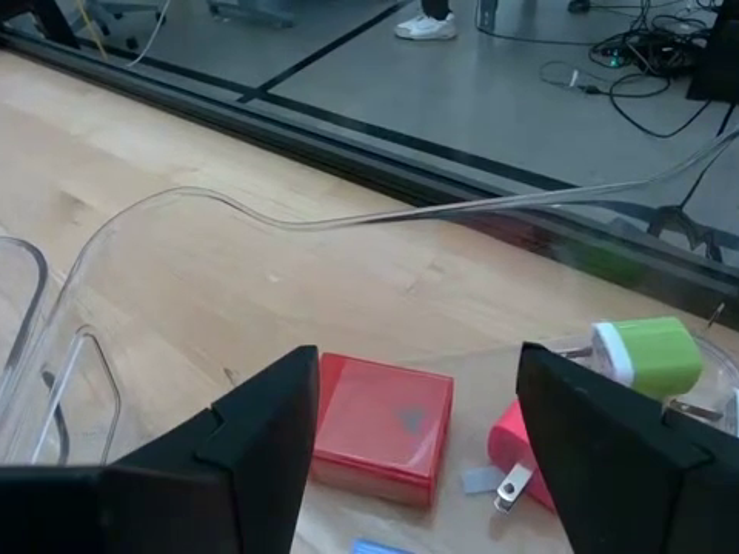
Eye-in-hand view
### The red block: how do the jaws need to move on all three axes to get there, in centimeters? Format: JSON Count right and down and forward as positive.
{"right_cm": -0.5, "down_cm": 5.9, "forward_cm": 5.9}

